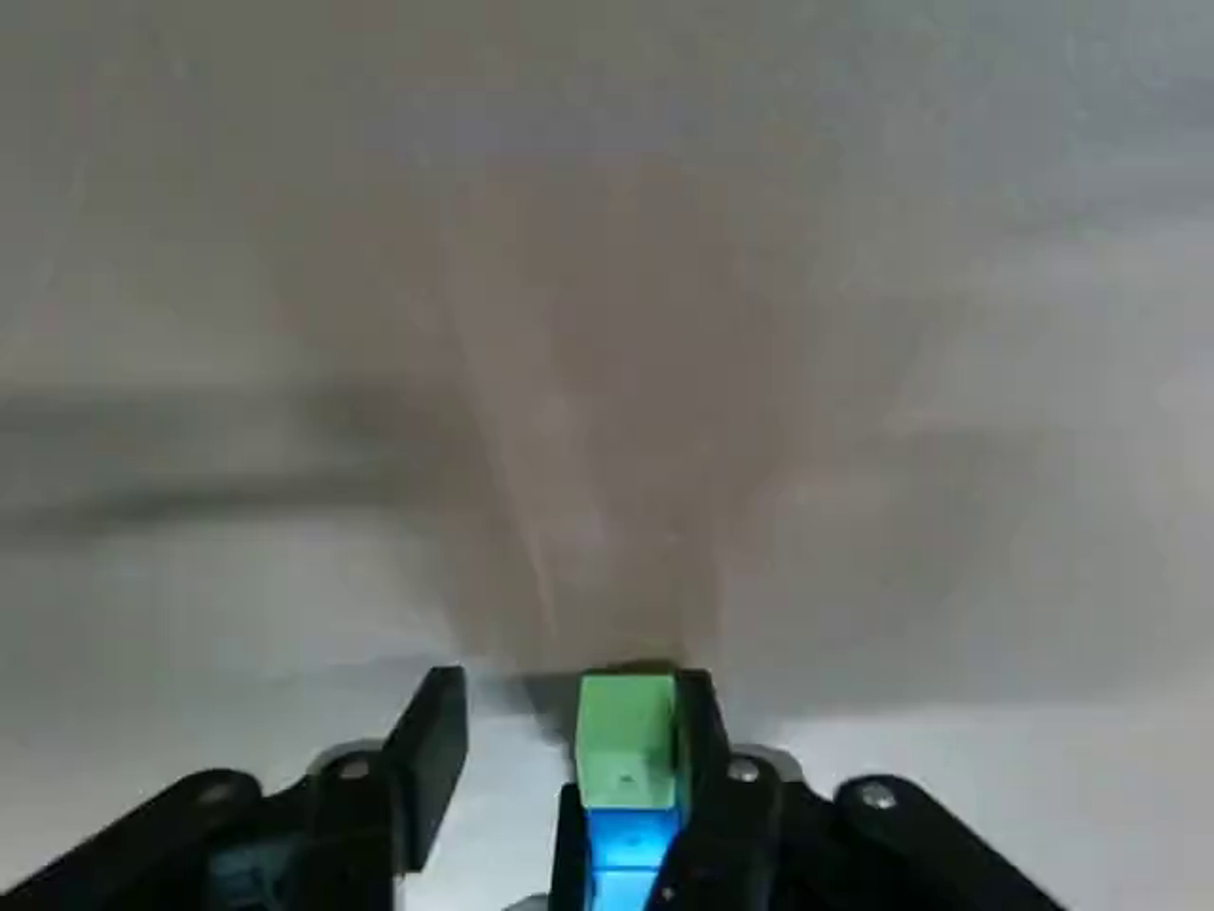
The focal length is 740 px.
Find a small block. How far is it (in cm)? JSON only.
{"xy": [626, 836], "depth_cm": 14.3}
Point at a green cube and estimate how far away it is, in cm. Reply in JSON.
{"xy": [626, 710], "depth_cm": 14.6}
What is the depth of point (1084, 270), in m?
0.117
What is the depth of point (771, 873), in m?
0.080
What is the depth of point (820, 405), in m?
0.129
